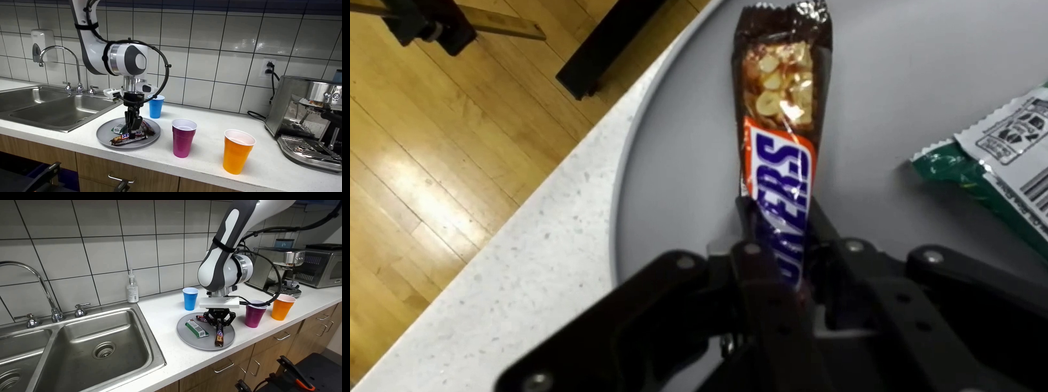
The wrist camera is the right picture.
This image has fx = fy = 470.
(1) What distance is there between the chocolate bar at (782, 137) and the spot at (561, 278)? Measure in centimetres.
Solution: 12.2 cm
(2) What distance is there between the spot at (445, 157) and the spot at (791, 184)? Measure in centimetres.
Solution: 122.3 cm
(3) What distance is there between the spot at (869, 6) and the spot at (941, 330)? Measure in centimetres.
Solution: 11.7 cm
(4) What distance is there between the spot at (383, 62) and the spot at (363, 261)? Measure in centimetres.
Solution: 55.8 cm
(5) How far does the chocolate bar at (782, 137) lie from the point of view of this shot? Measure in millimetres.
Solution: 152 mm
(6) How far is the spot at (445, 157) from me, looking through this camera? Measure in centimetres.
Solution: 117.3 cm
